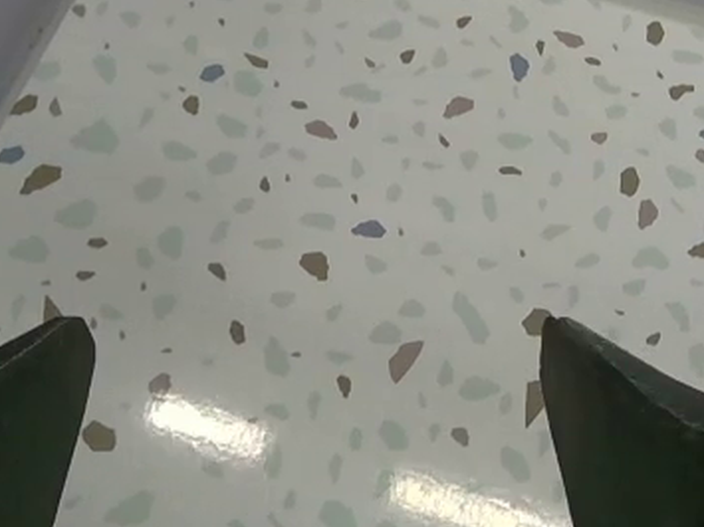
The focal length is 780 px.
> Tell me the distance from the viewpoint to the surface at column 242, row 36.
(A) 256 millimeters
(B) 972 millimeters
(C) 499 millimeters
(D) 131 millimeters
(C) 499 millimeters
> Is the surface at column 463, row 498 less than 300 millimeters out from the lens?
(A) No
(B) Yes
(A) No
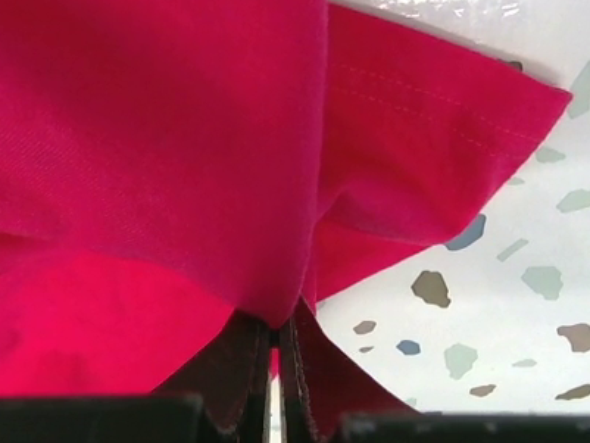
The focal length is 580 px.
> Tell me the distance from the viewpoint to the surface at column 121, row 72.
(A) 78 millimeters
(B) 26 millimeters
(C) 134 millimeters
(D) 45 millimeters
(C) 134 millimeters
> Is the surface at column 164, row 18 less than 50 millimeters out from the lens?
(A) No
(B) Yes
(A) No
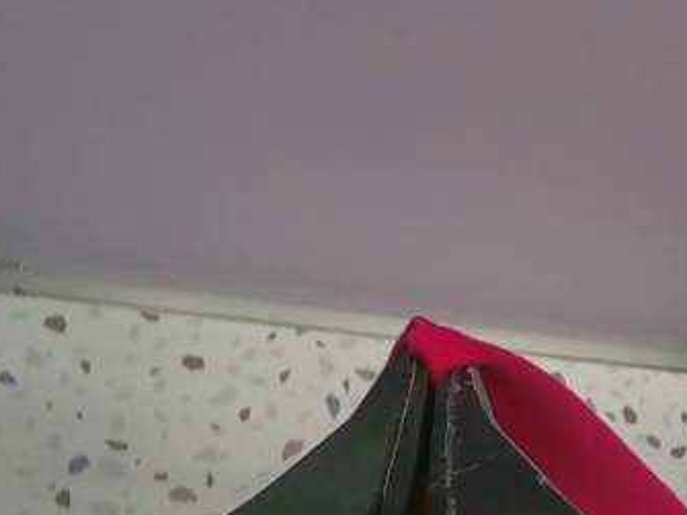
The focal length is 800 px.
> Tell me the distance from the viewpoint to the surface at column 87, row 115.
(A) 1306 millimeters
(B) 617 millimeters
(B) 617 millimeters
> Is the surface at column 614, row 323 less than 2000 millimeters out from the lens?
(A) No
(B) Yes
(B) Yes
